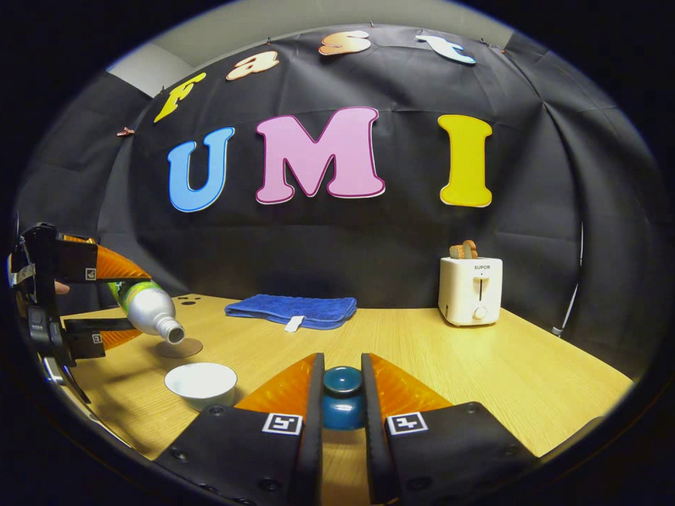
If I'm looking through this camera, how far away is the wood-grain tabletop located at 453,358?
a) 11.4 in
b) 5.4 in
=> a
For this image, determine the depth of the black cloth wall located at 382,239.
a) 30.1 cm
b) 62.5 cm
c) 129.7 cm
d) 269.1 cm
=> b
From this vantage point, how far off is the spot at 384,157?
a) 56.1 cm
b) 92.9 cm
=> a
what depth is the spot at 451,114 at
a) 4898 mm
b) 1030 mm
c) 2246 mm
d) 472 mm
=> d
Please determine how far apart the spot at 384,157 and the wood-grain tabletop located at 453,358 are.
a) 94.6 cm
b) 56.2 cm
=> b
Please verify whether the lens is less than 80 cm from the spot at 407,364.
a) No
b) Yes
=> b
